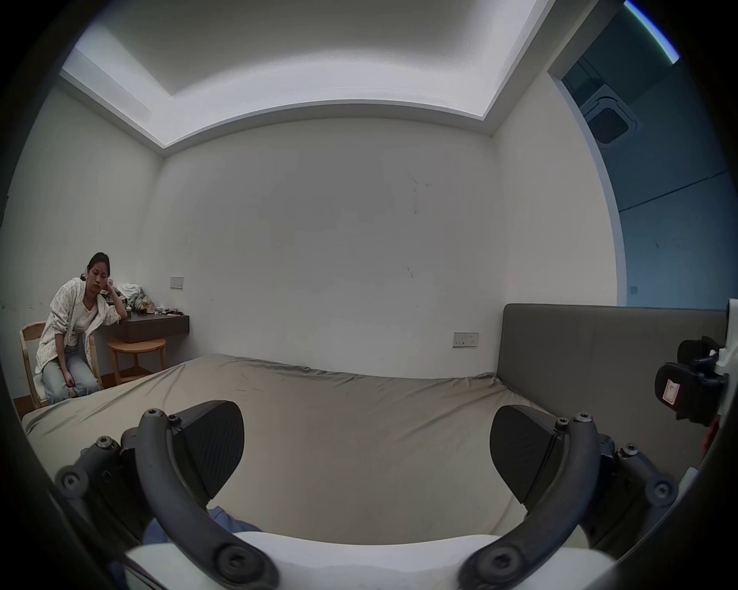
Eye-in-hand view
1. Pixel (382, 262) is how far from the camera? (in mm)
Close to 1317 mm.
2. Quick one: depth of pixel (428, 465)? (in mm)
513 mm, roughly.
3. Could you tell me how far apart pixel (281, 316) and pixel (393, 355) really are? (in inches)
It comes to 29.4 in.
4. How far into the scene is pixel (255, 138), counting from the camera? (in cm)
Depth: 134.4 cm.
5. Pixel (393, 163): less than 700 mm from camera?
no
